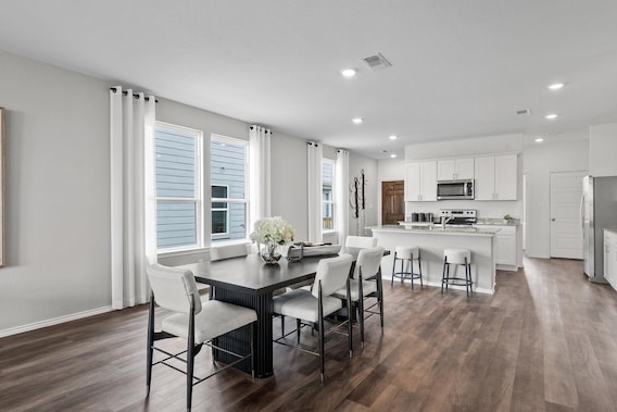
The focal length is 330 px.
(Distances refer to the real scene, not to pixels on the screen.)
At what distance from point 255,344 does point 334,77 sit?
2.88 metres

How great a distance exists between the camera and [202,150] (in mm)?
5149

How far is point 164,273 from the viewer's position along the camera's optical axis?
6.98 feet

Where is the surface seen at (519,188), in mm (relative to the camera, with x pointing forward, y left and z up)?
(6575, -4232, 350)

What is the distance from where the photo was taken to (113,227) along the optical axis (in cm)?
401

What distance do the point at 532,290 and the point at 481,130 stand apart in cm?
306

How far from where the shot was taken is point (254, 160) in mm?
5920

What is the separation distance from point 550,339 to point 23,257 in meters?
5.20

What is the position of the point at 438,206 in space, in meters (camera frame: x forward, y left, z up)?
(7.61, -2.99, 0.00)

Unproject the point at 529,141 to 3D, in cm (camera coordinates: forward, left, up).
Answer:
(732, -495, 144)

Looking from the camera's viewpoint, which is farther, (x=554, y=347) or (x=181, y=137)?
(x=181, y=137)

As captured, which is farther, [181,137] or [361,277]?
[181,137]

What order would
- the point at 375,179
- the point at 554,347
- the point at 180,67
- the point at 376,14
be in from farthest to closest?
the point at 375,179
the point at 180,67
the point at 554,347
the point at 376,14

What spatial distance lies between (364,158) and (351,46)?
22.2ft

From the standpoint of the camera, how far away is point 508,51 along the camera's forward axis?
3.09 m

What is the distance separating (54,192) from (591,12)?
203 inches

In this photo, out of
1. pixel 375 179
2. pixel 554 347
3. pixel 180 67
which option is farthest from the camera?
pixel 375 179

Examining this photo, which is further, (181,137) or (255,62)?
(181,137)

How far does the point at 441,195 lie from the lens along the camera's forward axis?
729cm

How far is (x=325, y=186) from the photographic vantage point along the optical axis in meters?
8.26

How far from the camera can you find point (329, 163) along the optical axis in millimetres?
8316

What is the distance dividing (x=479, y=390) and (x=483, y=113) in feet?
14.0

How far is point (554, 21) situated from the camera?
101 inches
